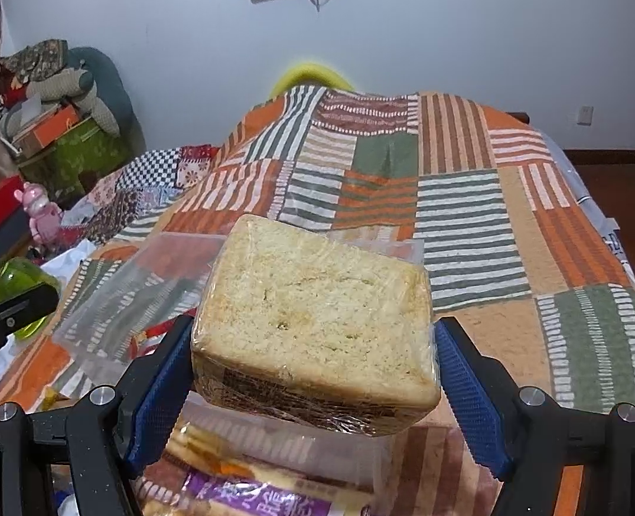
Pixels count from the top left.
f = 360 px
### In this image, which is closer: point (607, 248) or point (78, 185)?
point (607, 248)

### In this image, which is closer: point (554, 220) or point (267, 85)?
point (554, 220)

### In this image, which is closer: point (201, 394) or point (113, 408)?
point (113, 408)

### How far from the camera would you say point (35, 372) is (cm)?
32.2

### Point (267, 85) from point (201, 394), distance (cm)?
153.3

### Please estimate how far point (607, 248) lies from point (554, 220). Use cm.
9.2

